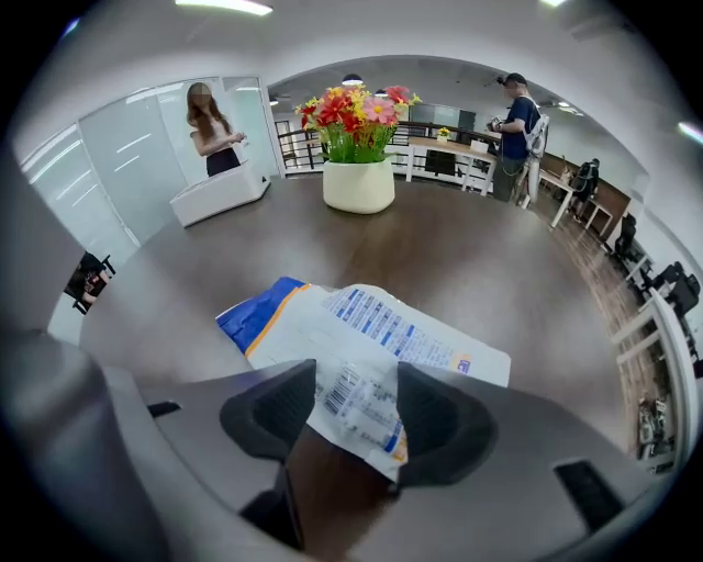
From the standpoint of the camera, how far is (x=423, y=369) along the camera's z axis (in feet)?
0.28

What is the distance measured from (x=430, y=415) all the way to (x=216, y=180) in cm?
58.4

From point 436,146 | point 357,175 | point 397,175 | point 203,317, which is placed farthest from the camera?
point 397,175

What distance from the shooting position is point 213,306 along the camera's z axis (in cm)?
17.4

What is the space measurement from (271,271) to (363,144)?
0.24m

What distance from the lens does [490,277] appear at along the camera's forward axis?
17.6cm

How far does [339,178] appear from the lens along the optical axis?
0.26 m

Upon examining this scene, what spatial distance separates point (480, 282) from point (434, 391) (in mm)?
162

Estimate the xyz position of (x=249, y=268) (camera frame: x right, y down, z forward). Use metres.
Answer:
(-0.150, -0.019, 0.213)

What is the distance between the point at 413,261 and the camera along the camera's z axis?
0.20 meters

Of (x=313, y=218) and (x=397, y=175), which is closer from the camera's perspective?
(x=313, y=218)

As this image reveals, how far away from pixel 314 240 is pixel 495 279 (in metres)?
0.25

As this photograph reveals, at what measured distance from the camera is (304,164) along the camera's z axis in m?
3.60

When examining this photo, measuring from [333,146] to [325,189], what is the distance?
7.9 centimetres

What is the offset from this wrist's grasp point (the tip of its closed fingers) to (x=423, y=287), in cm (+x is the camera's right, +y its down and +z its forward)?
(8.2, -4.7, 6.7)

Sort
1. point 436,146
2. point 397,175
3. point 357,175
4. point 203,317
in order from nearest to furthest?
point 203,317, point 357,175, point 436,146, point 397,175

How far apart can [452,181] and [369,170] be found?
3.52 m

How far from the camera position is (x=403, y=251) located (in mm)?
207

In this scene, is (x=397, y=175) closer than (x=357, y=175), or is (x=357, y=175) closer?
(x=357, y=175)

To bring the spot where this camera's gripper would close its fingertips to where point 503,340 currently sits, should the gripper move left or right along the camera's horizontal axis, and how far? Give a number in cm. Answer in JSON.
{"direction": "right", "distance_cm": 15.6}

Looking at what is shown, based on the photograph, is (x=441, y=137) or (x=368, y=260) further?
(x=441, y=137)

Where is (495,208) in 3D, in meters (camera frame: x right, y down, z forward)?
(0.312, -0.163, 0.283)

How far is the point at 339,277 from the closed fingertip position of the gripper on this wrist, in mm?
102

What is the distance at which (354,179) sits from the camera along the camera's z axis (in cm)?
25.1

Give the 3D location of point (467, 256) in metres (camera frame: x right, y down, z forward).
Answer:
(0.153, -0.034, 0.199)

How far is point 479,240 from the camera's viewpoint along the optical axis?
0.22 meters
